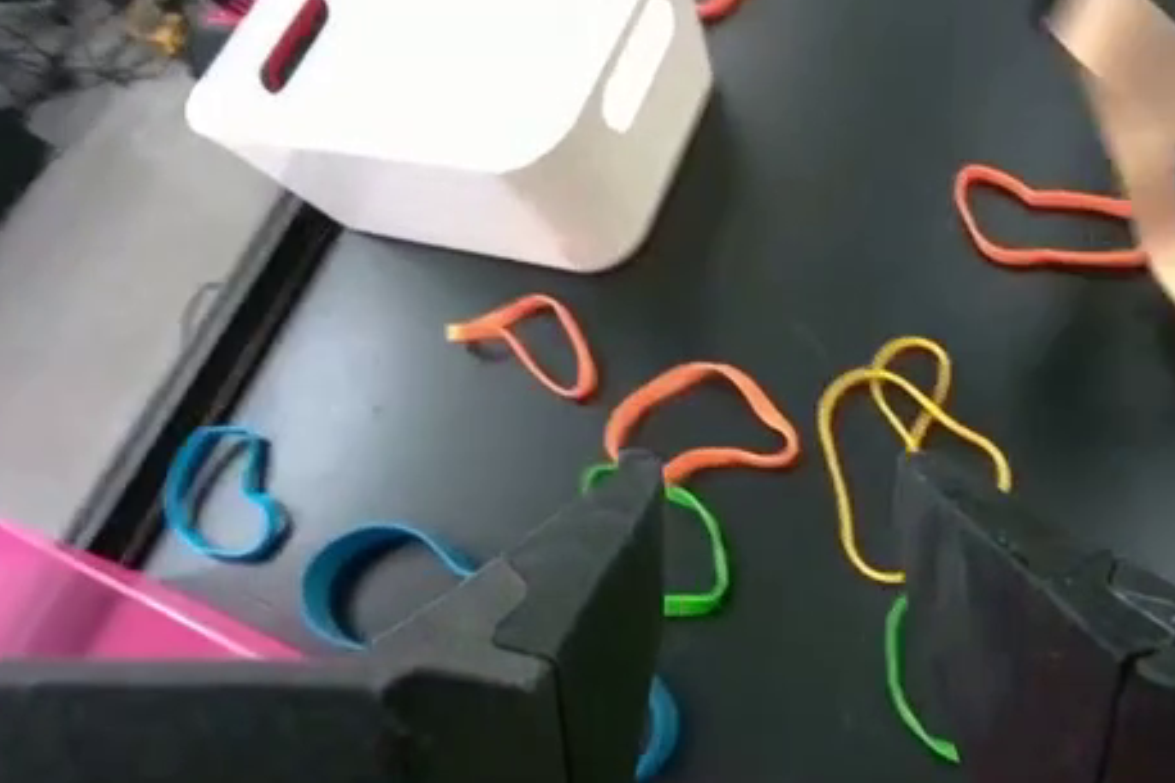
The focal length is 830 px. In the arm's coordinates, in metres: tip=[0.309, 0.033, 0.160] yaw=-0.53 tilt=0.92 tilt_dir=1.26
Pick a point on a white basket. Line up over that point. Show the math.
White basket: pixel (532, 80)
Where the gripper would land: (899, 677)
Error right in the picture ~ -0.142 m
Error up in the picture ~ 0.277 m
Picture right, in the arm's axes = (cos(yaw), sin(yaw)) = (cos(-0.53), sin(-0.53)) = (0.863, -0.506)
Picture up, in the arm's axes = (-sin(yaw), cos(yaw)) = (0.506, 0.863)
Move = error right * picture right + error up * picture up = -0.142 * (0.863, -0.506) + 0.277 * (0.506, 0.863) = (0.018, 0.311) m
New position = tip + move = (0.309, 0.033) + (0.018, 0.311) = (0.327, 0.344) m
Length of the move = sqrt(0.018**2 + 0.311**2) = 0.312 m
Lined up to begin with (within 0.02 m)? 0.312 >= 0.02, so no
